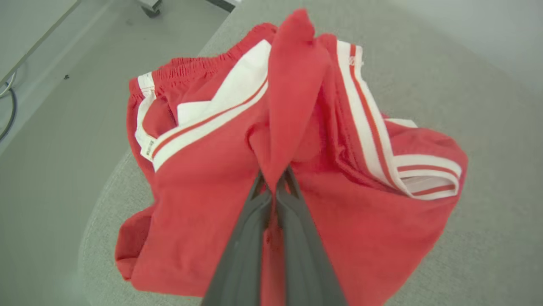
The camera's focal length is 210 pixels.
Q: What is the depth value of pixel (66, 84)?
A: 56.6 centimetres
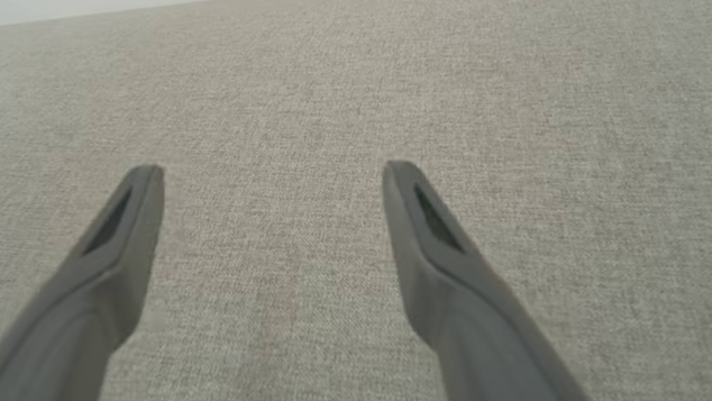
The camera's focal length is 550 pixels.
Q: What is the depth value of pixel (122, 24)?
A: 36.9 centimetres
